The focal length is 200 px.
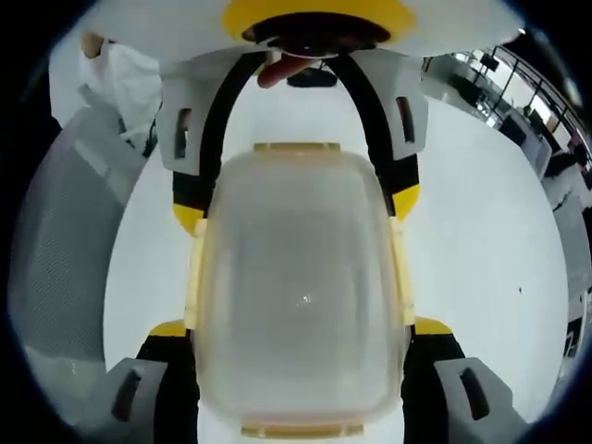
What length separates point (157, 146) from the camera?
241 mm

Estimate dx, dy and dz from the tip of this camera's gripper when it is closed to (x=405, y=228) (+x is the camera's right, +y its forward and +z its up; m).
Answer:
(0.099, 0.055, 0.053)

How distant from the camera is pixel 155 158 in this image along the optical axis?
22.8 centimetres

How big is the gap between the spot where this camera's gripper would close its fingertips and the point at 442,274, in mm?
143

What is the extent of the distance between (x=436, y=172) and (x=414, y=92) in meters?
0.22

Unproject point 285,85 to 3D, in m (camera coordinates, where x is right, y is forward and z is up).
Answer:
(-0.028, 0.313, 0.281)

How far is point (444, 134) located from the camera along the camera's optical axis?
271 mm

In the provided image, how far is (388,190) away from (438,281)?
0.13m

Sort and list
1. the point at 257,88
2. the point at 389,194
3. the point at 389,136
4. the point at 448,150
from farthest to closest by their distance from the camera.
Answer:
the point at 257,88
the point at 448,150
the point at 389,194
the point at 389,136

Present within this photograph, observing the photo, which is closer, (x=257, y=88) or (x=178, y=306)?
(x=178, y=306)

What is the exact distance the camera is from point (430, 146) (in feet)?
0.81

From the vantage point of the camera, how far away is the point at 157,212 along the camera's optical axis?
0.618 feet

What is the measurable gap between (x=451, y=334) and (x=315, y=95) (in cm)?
37.1

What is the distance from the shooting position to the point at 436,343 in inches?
2.48

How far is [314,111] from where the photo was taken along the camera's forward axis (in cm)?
26.7

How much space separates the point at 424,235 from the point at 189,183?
0.703 ft

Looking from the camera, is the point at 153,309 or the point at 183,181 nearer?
the point at 183,181

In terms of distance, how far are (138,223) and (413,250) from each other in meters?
0.32

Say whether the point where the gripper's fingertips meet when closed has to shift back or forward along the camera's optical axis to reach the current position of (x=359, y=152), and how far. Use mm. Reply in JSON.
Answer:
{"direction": "forward", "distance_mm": 99}

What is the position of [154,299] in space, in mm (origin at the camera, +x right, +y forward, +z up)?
(-146, 147, -73)

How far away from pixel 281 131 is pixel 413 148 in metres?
0.20

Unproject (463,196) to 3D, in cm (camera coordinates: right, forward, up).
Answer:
(23.8, 20.6, 4.4)

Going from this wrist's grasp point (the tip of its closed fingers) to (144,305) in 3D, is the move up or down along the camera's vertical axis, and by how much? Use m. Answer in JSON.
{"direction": "down", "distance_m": 0.026}

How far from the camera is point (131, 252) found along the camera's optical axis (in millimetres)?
166

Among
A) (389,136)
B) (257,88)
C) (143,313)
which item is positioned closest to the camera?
(389,136)

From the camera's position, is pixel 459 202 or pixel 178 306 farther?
pixel 459 202

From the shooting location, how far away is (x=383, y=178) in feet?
0.33
